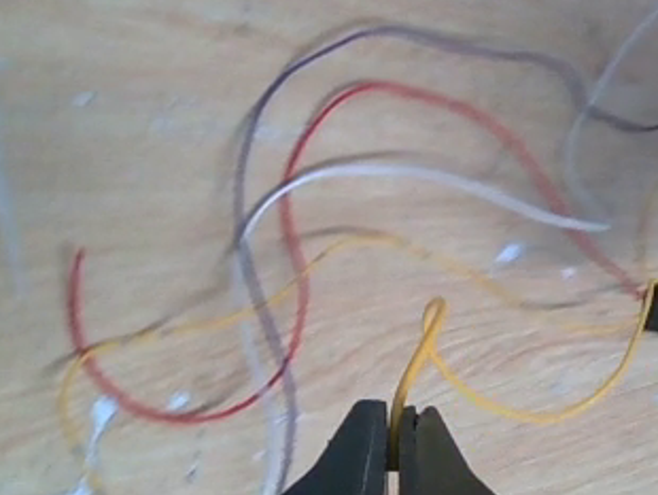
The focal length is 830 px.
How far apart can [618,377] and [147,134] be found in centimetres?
23.6

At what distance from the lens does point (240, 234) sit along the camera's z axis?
29.7 centimetres

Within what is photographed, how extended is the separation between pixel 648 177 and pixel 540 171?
0.242ft

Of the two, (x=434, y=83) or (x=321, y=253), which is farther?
(x=434, y=83)

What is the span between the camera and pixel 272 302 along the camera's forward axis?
29.8 cm

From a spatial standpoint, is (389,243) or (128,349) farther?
(389,243)

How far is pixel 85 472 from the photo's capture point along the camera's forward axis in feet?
0.84

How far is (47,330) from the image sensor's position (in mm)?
260

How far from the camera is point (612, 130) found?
1.328 feet

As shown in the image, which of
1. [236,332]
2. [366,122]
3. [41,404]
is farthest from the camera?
[366,122]

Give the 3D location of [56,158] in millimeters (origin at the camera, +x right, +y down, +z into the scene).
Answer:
(-85, -27, 272)

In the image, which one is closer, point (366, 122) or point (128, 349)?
point (128, 349)

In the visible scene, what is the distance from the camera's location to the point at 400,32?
351 mm

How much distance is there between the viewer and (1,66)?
27.0 cm

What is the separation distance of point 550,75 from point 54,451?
0.27 metres

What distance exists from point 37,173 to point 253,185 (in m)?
0.07

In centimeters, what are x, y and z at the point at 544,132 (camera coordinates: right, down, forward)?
(9.9, -5.2, 38.1)

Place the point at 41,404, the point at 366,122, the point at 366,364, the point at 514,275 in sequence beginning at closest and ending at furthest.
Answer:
the point at 41,404 → the point at 366,364 → the point at 366,122 → the point at 514,275

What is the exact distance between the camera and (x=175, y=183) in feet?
0.95

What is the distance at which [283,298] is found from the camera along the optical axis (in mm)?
301

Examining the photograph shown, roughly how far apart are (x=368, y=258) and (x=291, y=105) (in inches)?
2.51

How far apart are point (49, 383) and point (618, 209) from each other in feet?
0.89

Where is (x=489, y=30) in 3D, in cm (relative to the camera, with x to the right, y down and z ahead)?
(7.2, -9.6, 37.6)
